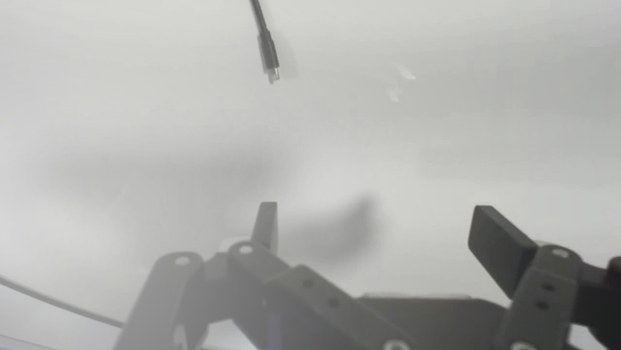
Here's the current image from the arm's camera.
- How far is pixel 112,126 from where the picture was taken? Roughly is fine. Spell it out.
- two hundred twenty millimetres
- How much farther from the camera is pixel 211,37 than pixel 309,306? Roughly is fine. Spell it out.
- one hundred fourteen millimetres
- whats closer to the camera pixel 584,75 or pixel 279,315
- pixel 279,315
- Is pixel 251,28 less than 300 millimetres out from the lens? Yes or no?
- yes
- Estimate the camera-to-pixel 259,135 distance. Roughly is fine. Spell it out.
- two hundred twenty-four millimetres
